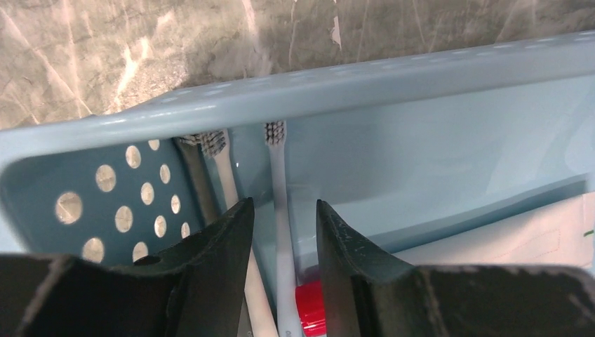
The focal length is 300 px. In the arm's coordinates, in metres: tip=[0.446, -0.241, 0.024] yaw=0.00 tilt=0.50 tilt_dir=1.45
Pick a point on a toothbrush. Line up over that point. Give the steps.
Toothbrush: at (288, 317)
Where the gripper would land: (284, 204)
Error right in the picture ≈ 0.002 m
Error up in the picture ≈ -0.069 m
Picture right, in the arm's axes = (cos(yaw), sin(yaw)) = (cos(0.00), sin(0.00)) = (1.000, 0.000)
Picture up, in the arm's axes = (-sin(yaw), cos(yaw)) = (0.000, 1.000)
Move = error right × picture right + error up × picture up = 0.002 × (1.000, 0.000) + (-0.069) × (0.000, 1.000) = (0.002, -0.069) m
New position = tip + move = (0.446, -0.241) + (0.002, -0.069) = (0.448, -0.310) m
Distance to move = √(0.002² + (-0.069)²) = 0.069 m
Already lined up (within 0.02 m)? 0.069 ≥ 0.02, so no
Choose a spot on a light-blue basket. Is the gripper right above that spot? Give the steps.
Light-blue basket: at (432, 133)
Where the gripper would land: (284, 204)
Error right in the picture ≈ 0.070 m
Error up in the picture ≈ 0.036 m
Picture right, in the arm's axes = (cos(yaw), sin(yaw)) = (cos(0.00), sin(0.00)) = (1.000, 0.000)
Picture up, in the arm's axes = (-sin(yaw), cos(yaw)) = (0.000, 1.000)
Move = error right × picture right + error up × picture up = 0.070 × (1.000, 0.000) + 0.036 × (0.000, 1.000) = (0.070, 0.036) m
New position = tip + move = (0.446, -0.241) + (0.070, 0.036) = (0.516, -0.205) m
Distance to move = √(0.070² + 0.036²) = 0.079 m
Lined up (within 0.02 m)? 0.079 ≥ 0.02, so no
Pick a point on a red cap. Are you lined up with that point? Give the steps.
Red cap: at (309, 291)
Where the gripper would land: (284, 204)
Error right in the picture ≈ 0.013 m
Error up in the picture ≈ -0.049 m
Picture right, in the arm's axes = (cos(yaw), sin(yaw)) = (cos(0.00), sin(0.00)) = (1.000, 0.000)
Picture up, in the arm's axes = (-sin(yaw), cos(yaw)) = (0.000, 1.000)
Move = error right × picture right + error up × picture up = 0.013 × (1.000, 0.000) + (-0.049) × (0.000, 1.000) = (0.013, -0.049) m
New position = tip + move = (0.446, -0.241) + (0.013, -0.049) = (0.459, -0.290) m
Distance to move = √(0.013² + (-0.049)²) = 0.051 m
Lined up (within 0.02 m)? 0.051 ≥ 0.02, so no
